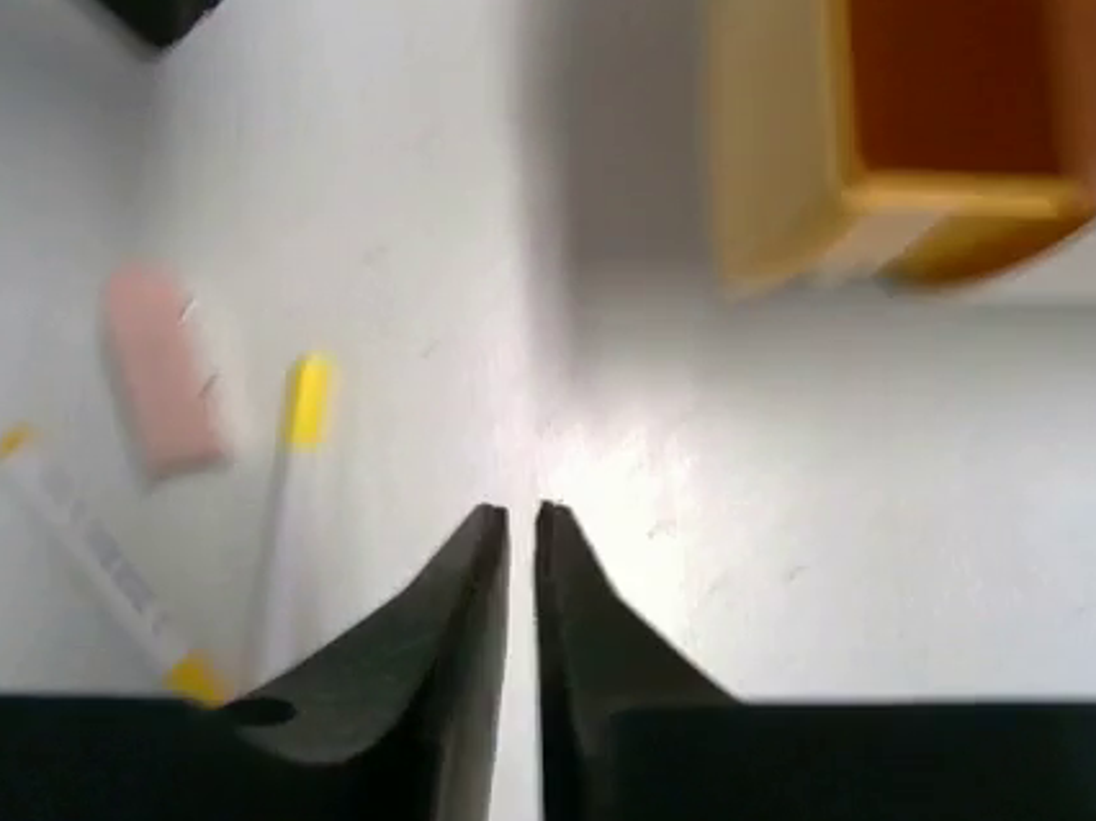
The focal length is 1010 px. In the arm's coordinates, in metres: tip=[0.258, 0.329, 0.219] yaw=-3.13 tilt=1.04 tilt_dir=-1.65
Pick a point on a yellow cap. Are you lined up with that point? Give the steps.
Yellow cap: at (310, 382)
Where the gripper would land if it went straight down: (451, 548)
Error right in the picture ≈ -0.049 m
Error up in the picture ≈ 0.057 m
Picture right, in the arm's axes = (cos(yaw), sin(yaw)) = (cos(-3.13), sin(-3.13)) = (-1.000, -0.012)
Picture up, in the arm's axes = (-sin(yaw), cos(yaw)) = (0.012, -1.000)
Move = error right × picture right + error up × picture up = -0.049 × (-1.000, -0.012) + 0.057 × (0.012, -1.000) = (0.050, -0.056) m
New position = tip + move = (0.258, 0.329) + (0.050, -0.056) = (0.308, 0.273) m
Distance to move = √(0.050² + (-0.056)²) = 0.075 m
Lined up (within 0.02 m)? 0.075 ≥ 0.02, so no
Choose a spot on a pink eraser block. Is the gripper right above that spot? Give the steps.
Pink eraser block: at (160, 361)
Where the gripper would land if it went straight down: (451, 548)
Error right in the picture ≈ -0.092 m
Error up in the picture ≈ 0.056 m
Picture right, in the arm's axes = (cos(yaw), sin(yaw)) = (cos(-3.13), sin(-3.13)) = (-1.000, -0.012)
Picture up, in the arm's axes = (-sin(yaw), cos(yaw)) = (0.012, -1.000)
Move = error right × picture right + error up × picture up = -0.092 × (-1.000, -0.012) + 0.056 × (0.012, -1.000) = (0.093, -0.055) m
New position = tip + move = (0.258, 0.329) + (0.093, -0.055) = (0.351, 0.274) m
Distance to move = √(0.093² + (-0.055)²) = 0.108 m
Lined up (within 0.02 m)? 0.108 ≥ 0.02, so no
